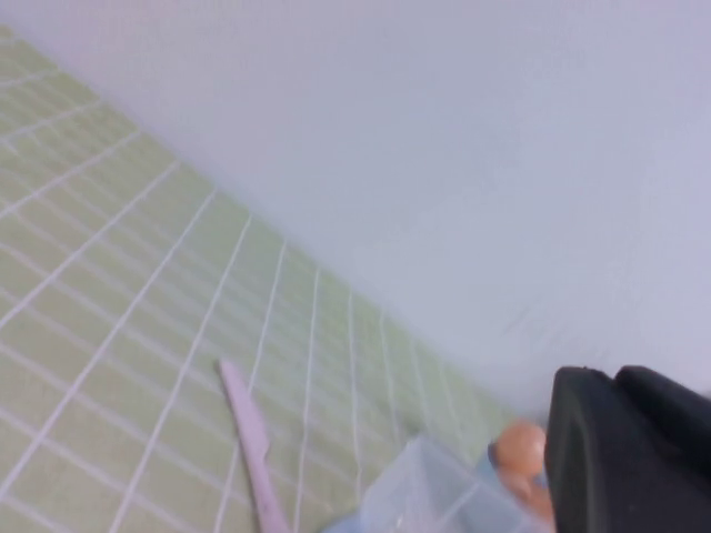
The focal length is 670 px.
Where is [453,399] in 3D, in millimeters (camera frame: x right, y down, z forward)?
(109, 143, 766)

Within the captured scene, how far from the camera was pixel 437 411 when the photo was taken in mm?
697

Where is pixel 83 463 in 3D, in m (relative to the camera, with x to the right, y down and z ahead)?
(-0.129, 0.090, 0.320)

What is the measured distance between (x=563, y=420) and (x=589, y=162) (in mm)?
705

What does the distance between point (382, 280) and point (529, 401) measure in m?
0.260

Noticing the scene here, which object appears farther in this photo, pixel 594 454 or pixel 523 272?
pixel 523 272

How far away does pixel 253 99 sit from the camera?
735 mm

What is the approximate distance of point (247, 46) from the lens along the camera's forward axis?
714 mm

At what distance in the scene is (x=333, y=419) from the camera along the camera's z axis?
52.7 centimetres

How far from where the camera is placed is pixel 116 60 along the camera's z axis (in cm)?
71.9

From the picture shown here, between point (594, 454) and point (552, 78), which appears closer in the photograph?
point (594, 454)

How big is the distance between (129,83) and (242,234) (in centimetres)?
20.3

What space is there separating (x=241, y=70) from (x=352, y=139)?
13.9 cm

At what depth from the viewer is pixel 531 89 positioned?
73.3cm

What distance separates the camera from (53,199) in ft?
1.635

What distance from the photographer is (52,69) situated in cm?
71.7

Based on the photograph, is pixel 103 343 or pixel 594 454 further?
pixel 103 343

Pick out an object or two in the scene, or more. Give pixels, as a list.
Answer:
- egg box (422, 499)
